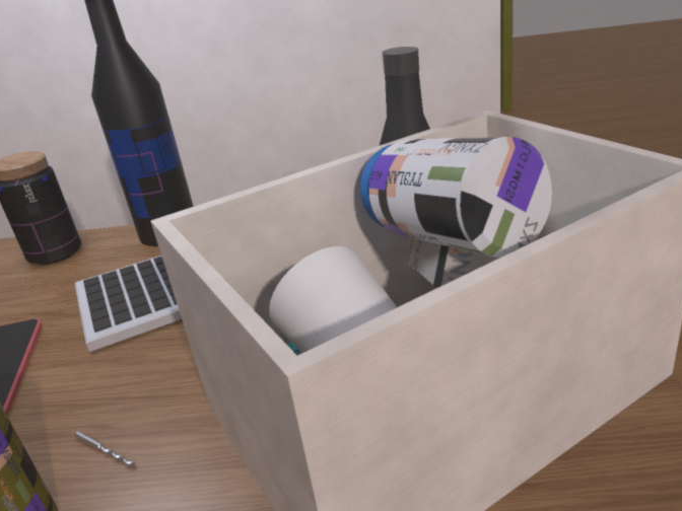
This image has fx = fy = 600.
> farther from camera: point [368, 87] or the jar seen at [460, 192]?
point [368, 87]
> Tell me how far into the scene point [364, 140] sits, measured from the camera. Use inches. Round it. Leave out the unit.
42
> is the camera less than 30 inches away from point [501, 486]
Yep
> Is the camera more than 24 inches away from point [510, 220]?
Nope
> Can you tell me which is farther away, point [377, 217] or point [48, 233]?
point [48, 233]
